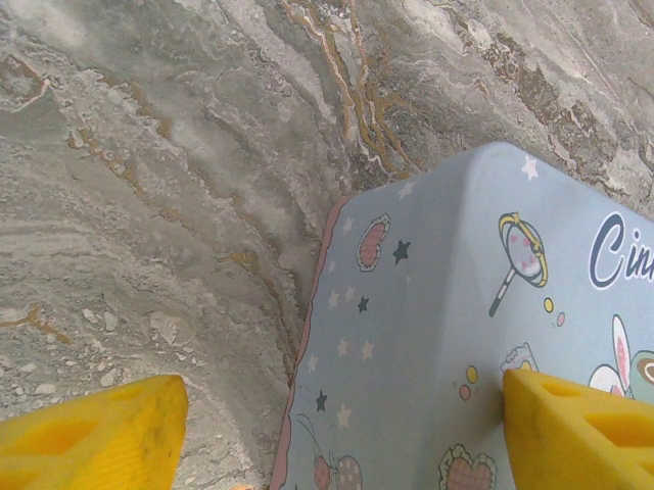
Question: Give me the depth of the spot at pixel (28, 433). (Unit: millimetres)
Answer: About 66 mm.

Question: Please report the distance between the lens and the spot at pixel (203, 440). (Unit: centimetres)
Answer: About 13.2 cm.

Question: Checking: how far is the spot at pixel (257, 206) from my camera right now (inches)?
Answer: About 5.7 in.

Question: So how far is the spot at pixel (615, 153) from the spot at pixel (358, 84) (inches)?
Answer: About 7.6 in.

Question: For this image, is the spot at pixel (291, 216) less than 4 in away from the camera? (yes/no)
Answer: No.

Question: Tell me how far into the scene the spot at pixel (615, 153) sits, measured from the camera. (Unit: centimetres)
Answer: About 25.4 cm.

